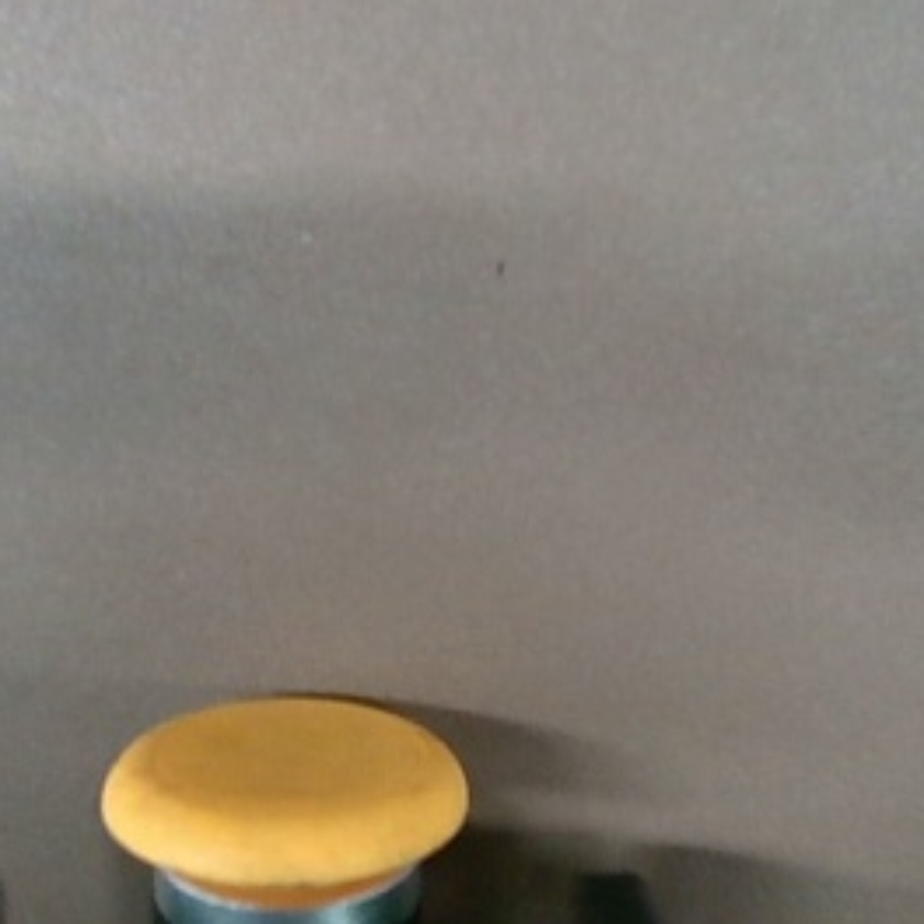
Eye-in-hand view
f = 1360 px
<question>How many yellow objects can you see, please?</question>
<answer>Just one.</answer>
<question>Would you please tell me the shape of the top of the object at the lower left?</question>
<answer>It is a rounded, flattened disc, rather like a mushroom cap.</answer>
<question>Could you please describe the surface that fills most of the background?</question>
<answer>It is a plain, greyish-brown surface with soft shadows on it.</answer>
